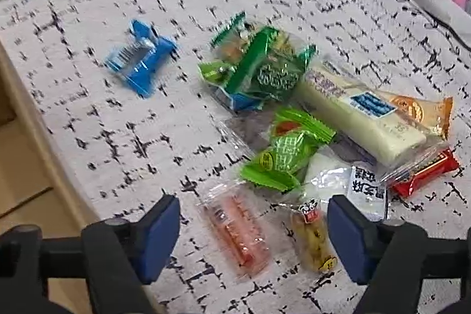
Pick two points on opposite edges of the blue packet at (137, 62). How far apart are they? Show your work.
Physical span ≈ 4.7 cm
Edge pixels: (124, 82), (157, 35)
Apparent span = √((157 - 124)² + (82 - 35)²) = 57 px
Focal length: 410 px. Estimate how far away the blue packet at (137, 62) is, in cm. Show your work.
Distance from the camera = focal length × physical span / apparent span = 410 × 4.7 / 57 = 33.8 cm
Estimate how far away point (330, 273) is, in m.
0.256
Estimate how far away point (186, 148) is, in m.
0.301
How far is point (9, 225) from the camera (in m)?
0.232
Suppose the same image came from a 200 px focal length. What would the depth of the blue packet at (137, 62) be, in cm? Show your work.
Distance from the camera = focal length × physical span / apparent span = 200 × 4.7 / 57 = 16.5 cm
